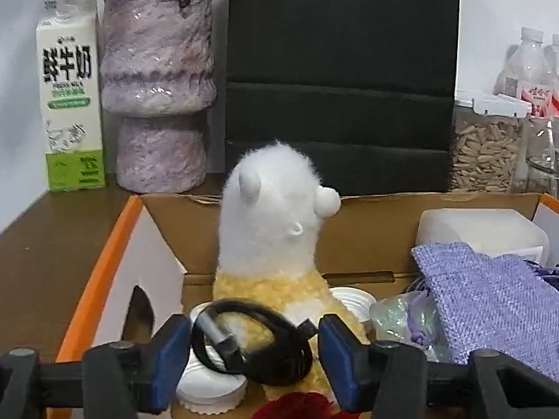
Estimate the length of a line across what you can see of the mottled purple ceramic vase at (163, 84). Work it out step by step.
Physical span ≈ 12.7 cm
Edge pixels: (101, 87), (214, 83)
Apparent span = √((214 - 101)² + (87 - 83)²) = 113 px
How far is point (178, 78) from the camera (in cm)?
47.1
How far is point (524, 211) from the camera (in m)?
0.341
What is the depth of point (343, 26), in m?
0.458
